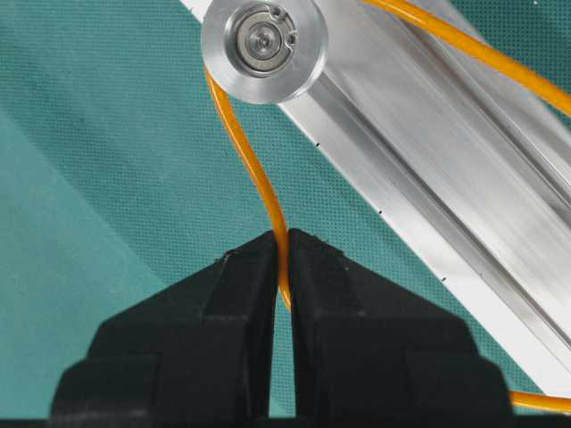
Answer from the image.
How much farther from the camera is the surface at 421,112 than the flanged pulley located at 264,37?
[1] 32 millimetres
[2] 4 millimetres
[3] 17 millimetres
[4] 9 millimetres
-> [1] 32 millimetres
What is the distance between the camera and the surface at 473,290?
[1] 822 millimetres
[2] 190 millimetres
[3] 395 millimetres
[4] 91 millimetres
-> [2] 190 millimetres
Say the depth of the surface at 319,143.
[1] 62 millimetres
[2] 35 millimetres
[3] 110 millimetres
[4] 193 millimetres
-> [4] 193 millimetres
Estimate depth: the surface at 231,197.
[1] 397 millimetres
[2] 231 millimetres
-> [2] 231 millimetres
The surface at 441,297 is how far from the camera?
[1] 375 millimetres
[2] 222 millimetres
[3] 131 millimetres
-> [2] 222 millimetres
